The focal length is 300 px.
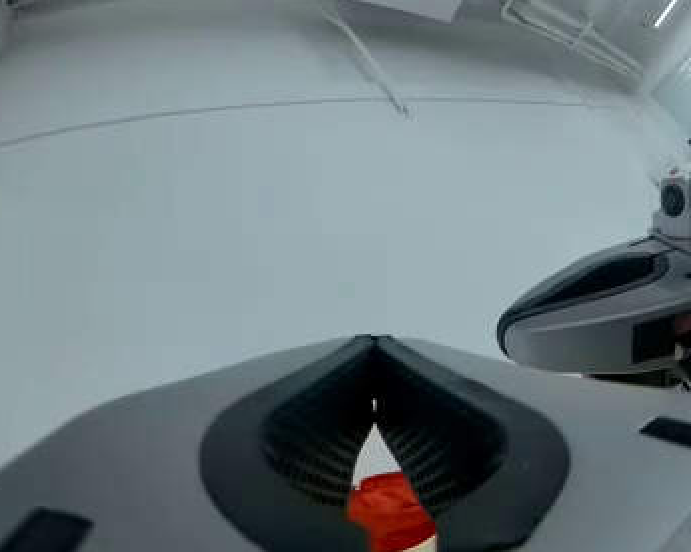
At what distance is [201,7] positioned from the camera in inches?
42.84

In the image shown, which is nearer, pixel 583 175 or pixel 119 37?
pixel 119 37

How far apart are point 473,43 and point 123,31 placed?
2.538 meters

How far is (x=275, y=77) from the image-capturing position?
3.414ft

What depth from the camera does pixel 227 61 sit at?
0.997 metres

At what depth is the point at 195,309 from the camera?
681 mm

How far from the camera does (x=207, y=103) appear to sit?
892 millimetres

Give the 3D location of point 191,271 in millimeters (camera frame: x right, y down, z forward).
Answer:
(-370, 1, 707)

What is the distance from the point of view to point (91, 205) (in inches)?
26.35

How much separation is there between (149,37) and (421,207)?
4.520ft

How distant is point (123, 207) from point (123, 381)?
17.00 inches

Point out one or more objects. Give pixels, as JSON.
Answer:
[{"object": "container", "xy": [391, 517]}]

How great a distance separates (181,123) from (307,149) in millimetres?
434

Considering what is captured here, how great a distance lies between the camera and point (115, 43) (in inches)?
33.85

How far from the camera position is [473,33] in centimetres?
202.4

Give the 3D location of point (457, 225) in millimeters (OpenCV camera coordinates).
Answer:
(391, -166, 1006)

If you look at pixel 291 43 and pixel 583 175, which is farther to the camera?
pixel 583 175

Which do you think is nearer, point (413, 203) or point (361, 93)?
point (413, 203)
